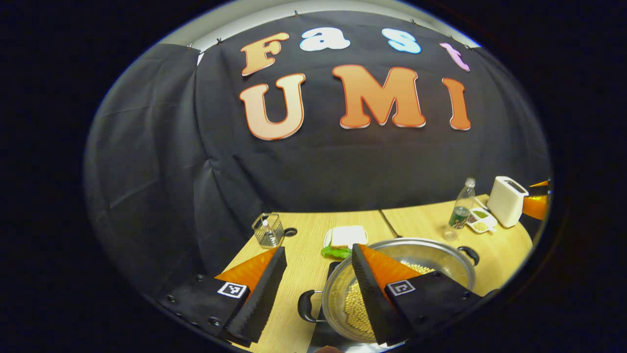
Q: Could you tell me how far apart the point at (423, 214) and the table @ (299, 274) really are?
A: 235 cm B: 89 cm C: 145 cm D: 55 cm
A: D
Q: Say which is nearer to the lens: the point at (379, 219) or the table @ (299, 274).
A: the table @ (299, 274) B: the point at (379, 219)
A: A
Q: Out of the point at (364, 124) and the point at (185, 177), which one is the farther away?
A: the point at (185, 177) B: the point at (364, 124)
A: A
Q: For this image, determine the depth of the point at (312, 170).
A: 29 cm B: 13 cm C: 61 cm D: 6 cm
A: C
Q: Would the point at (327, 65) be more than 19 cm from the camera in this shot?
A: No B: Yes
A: B
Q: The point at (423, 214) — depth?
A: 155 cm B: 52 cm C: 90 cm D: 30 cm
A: B
